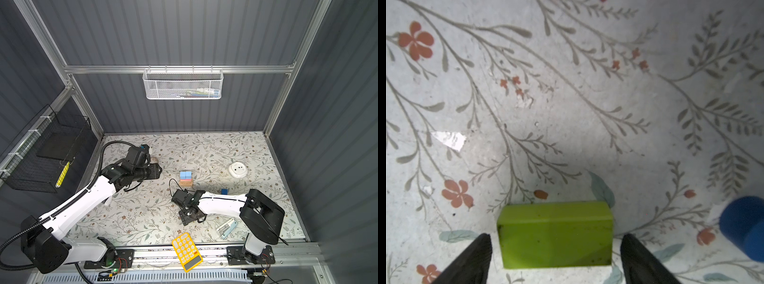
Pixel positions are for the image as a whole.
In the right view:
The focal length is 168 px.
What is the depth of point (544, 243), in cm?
8.8
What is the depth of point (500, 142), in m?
0.09
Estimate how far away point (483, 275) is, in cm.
8.3
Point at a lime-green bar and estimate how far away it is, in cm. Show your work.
Pixel: (555, 234)
Opposite edges: (498, 237), (613, 232)
Size in pixels = √((613 - 498)² + (237 - 232)²) = 115 px
Real size ≈ 5.9 cm
Depth = focal length × real size / size in pixels = 168 × 5.9 / 115 = 8.6 cm
